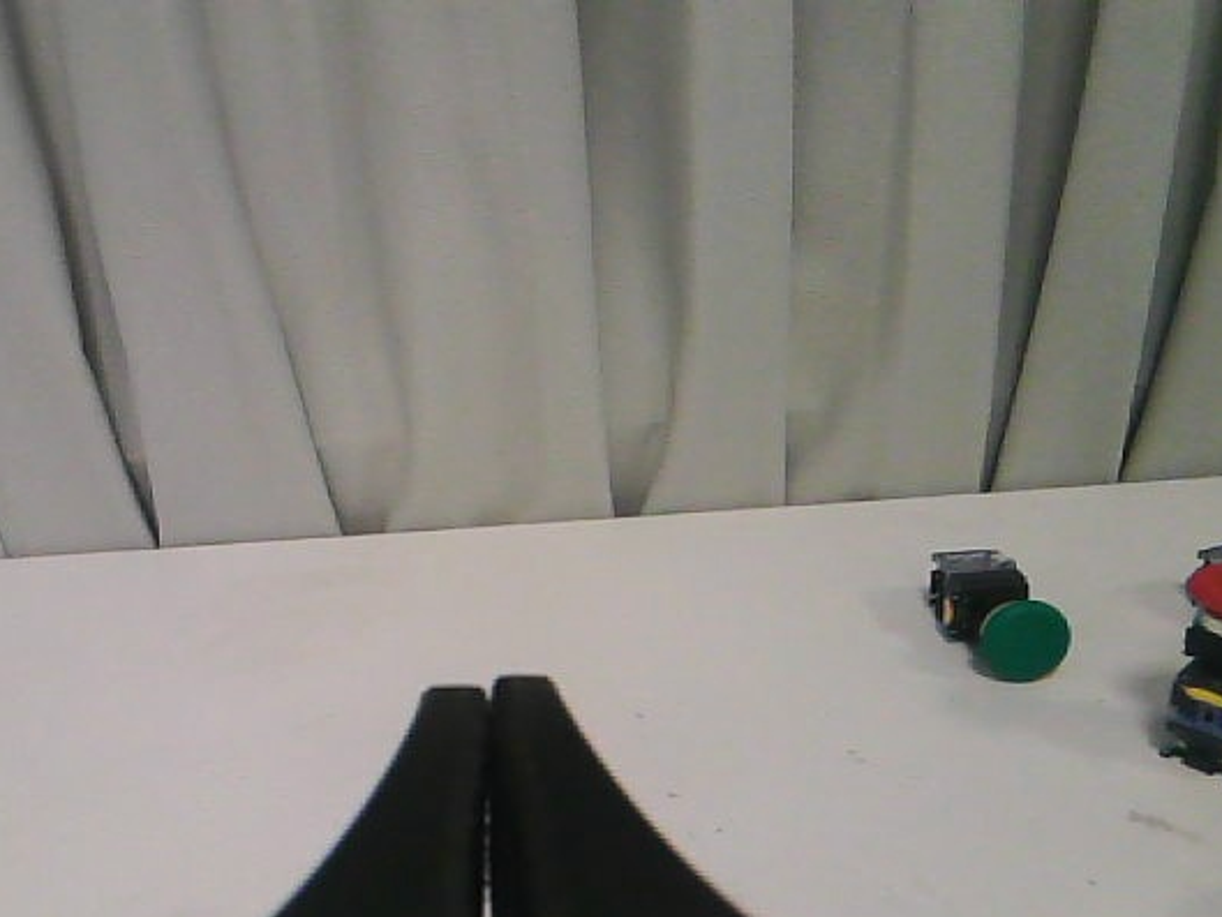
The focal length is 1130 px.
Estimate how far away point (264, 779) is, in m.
0.510
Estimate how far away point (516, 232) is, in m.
0.613
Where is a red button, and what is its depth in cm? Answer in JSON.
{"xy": [1206, 590], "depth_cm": 43.1}
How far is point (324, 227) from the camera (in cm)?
62.0
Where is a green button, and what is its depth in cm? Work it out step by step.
Position in the image: (1026, 634)
Edge pixels: (1025, 601), (1025, 680)
Size in the image = 680 - 601 = 79 px
True size ≈ 3.8 cm
Distance from the camera = focal length * true size / size in the image = 1130 * 3.8 / 79 = 54.4 cm
